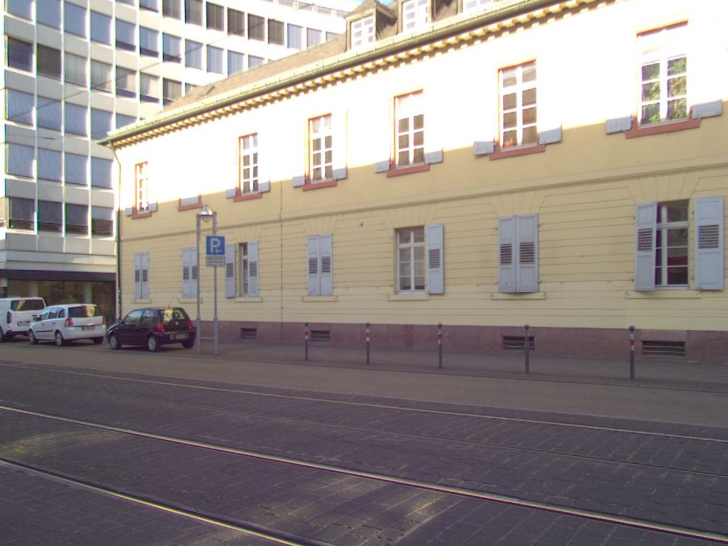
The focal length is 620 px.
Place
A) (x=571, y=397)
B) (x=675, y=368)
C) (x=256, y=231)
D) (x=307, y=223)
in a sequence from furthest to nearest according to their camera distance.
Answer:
(x=256, y=231) → (x=307, y=223) → (x=675, y=368) → (x=571, y=397)

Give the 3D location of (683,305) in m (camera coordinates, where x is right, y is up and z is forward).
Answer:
(7.29, -0.72, 14.54)

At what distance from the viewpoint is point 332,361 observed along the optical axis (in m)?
16.4

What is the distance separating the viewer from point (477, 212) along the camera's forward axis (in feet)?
57.7

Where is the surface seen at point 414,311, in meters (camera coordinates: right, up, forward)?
(1.50, -1.15, 18.69)

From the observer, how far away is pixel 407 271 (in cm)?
1967

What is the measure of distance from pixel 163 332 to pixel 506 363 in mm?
11097

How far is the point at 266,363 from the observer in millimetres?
16429

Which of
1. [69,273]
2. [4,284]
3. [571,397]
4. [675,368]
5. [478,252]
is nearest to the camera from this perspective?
[571,397]

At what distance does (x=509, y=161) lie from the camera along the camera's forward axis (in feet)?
56.2

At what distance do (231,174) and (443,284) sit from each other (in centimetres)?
1019

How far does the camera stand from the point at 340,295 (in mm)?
20363

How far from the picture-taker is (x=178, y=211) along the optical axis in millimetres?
25522

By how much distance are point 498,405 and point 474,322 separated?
28.1 ft

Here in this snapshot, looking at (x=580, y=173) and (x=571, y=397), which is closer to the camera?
(x=571, y=397)

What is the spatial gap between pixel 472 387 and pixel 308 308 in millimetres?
10738

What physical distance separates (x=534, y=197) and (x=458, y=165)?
2.50m

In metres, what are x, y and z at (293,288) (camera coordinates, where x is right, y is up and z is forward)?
(-2.50, -0.54, 21.66)

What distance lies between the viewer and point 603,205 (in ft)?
51.4

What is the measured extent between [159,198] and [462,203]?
14.5m

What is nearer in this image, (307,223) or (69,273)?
(307,223)

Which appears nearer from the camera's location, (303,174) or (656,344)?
(656,344)

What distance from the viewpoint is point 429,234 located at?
18.4 meters
